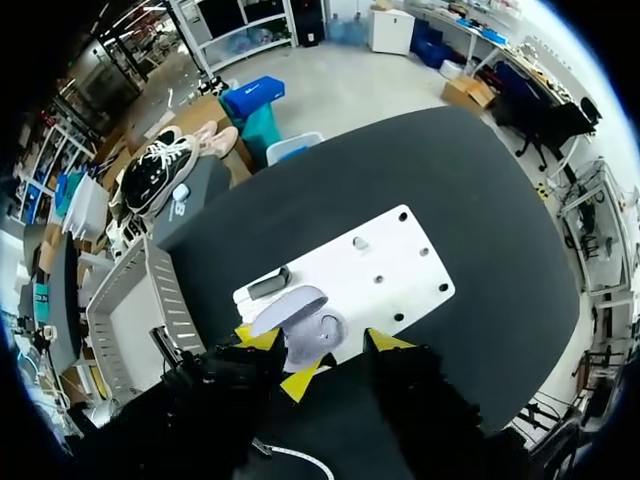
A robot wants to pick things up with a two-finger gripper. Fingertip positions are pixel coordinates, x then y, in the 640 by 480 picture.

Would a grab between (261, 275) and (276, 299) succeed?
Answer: Yes

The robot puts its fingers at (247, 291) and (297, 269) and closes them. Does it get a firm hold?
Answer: Yes

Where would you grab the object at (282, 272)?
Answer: [[262, 274], [275, 302]]

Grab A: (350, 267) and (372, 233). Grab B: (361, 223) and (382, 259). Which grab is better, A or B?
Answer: A

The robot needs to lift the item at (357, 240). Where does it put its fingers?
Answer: [[352, 258], [365, 238]]

